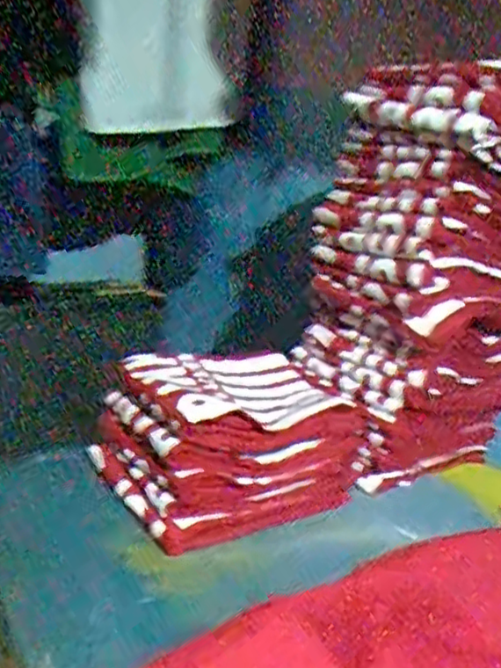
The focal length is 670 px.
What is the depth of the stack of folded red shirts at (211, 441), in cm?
83.9
